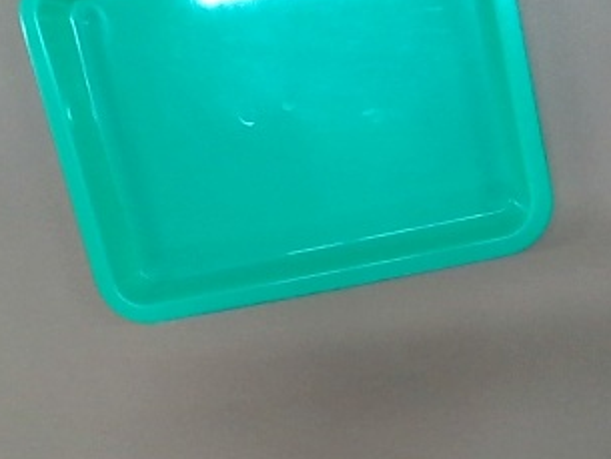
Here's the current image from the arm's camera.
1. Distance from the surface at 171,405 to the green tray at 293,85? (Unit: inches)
Approximately 11.0 in.
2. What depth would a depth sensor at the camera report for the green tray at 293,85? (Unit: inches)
Roughly 22.0 in from the viewpoint.
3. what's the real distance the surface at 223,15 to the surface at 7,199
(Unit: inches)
Just about 8.9 in.
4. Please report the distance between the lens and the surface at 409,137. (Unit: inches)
I'd say 21.9 in.
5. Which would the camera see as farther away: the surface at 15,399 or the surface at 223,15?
The surface at 15,399 lies farther out.
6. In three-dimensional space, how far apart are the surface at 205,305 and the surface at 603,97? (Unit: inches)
Just about 12.8 in.
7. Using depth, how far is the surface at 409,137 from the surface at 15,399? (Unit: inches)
15.5 in
